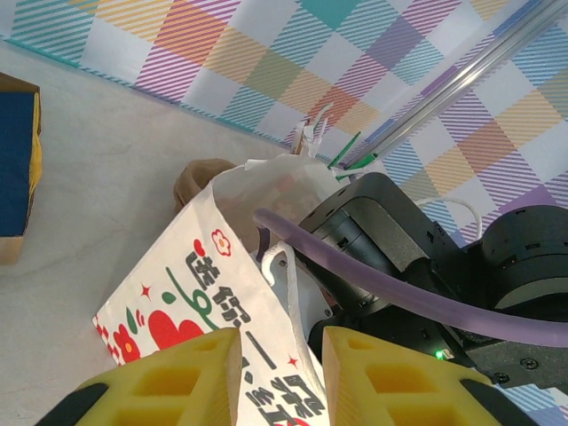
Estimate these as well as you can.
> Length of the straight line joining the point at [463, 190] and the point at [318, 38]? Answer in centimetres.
45.2 centimetres.
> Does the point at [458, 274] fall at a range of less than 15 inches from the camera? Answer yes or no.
Yes.
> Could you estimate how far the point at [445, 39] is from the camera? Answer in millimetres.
701 millimetres.
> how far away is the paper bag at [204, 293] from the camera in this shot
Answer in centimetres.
23.2 centimetres.
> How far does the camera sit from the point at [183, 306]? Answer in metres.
0.252 metres.
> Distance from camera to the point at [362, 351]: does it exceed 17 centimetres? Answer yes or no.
No.
